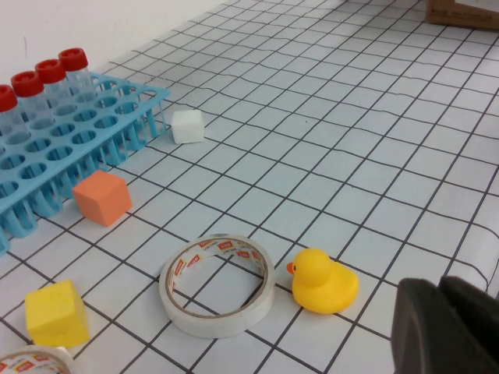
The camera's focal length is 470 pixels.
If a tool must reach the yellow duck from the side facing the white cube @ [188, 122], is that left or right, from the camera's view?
left

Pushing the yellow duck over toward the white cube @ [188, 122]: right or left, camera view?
left

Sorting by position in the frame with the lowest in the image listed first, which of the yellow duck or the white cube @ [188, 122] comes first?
the yellow duck

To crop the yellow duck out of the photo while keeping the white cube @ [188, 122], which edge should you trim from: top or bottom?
bottom

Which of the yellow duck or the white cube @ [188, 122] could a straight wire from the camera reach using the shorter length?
the yellow duck

